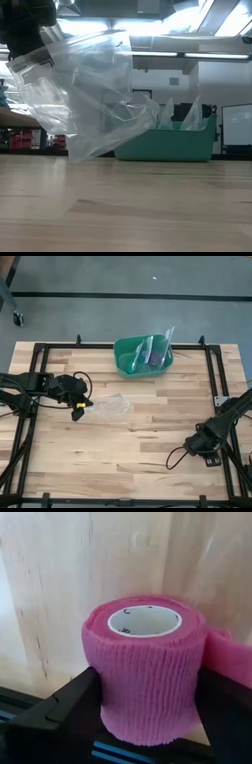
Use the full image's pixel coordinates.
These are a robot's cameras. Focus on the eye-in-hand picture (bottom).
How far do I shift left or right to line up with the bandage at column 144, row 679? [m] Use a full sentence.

Lining my fingers up with the bandage at column 144, row 679 takes a sideways move of 0.003 m left.

